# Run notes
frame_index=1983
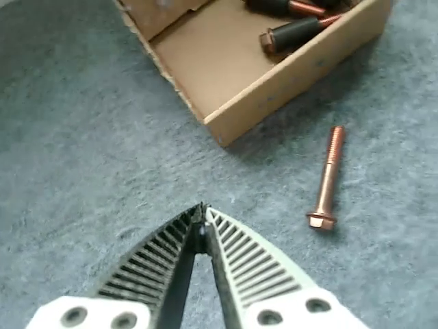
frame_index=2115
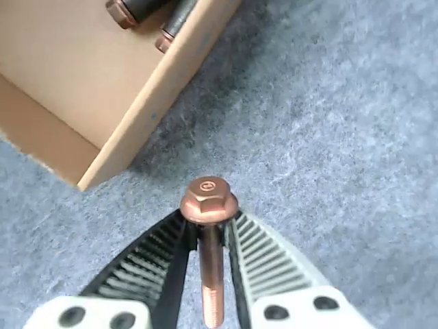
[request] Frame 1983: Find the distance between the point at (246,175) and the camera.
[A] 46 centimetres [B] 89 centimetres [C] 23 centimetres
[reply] C
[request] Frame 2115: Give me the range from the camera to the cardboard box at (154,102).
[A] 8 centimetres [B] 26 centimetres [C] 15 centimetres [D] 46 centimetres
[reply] C
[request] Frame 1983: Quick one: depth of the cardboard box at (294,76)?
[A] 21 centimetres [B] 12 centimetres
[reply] A
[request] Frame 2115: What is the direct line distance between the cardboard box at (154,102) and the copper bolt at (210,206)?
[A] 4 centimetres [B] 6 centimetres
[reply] B
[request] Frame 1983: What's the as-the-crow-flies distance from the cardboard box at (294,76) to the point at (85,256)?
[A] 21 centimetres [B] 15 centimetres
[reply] A
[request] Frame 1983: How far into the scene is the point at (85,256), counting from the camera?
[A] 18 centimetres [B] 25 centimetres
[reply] B
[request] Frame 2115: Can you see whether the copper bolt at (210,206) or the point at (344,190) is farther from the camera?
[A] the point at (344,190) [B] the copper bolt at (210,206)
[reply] A
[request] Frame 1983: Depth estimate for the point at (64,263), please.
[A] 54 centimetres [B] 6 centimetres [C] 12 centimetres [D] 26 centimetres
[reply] D
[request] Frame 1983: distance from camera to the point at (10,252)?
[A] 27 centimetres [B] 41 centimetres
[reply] A
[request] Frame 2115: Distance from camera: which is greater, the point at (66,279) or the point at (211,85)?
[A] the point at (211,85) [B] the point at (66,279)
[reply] B
